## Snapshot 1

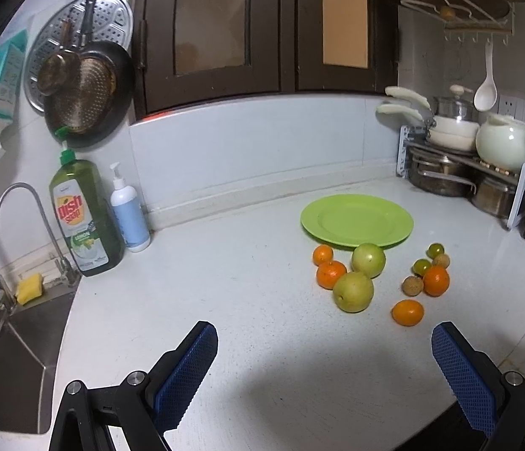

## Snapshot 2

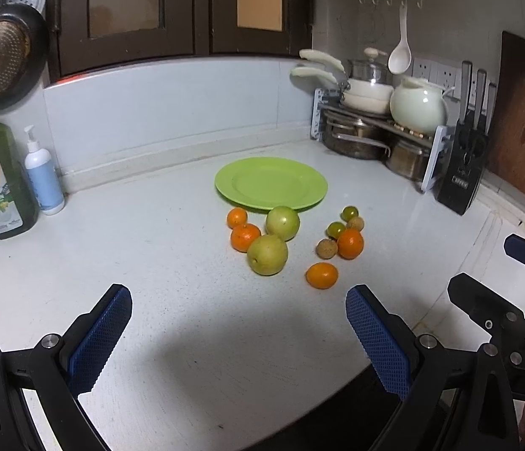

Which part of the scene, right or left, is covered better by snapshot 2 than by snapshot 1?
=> right
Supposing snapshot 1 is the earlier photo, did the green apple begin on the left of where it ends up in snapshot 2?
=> no
